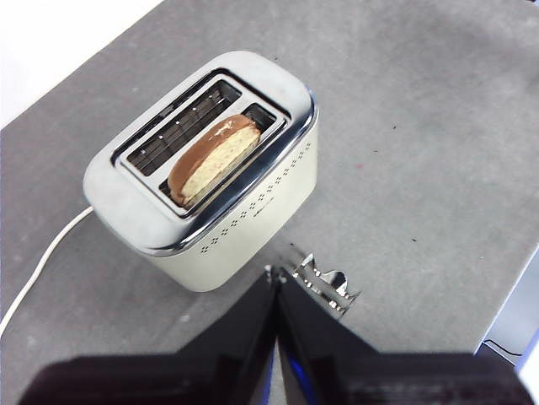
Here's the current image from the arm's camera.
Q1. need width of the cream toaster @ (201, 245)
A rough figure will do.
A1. approximately 25 centimeters

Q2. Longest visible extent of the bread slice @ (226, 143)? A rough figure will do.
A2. approximately 10 centimeters

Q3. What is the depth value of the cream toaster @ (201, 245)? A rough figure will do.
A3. approximately 38 centimeters

